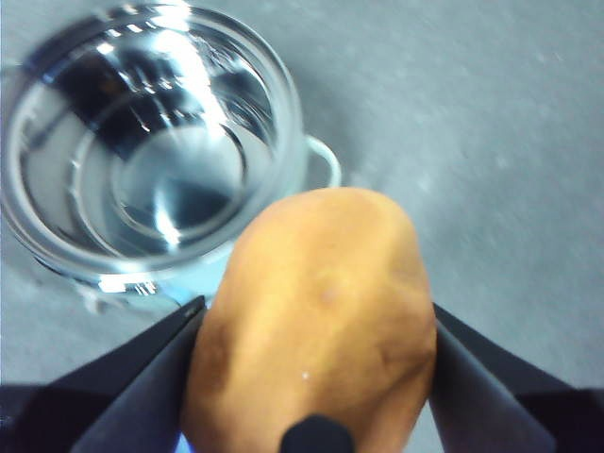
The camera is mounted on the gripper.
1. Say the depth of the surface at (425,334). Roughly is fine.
around 96 millimeters
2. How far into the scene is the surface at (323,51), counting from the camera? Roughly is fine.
around 499 millimeters
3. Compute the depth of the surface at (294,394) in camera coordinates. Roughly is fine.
around 75 millimeters
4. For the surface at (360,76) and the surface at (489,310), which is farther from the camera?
the surface at (360,76)
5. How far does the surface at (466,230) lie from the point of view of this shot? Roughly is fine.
around 444 millimeters
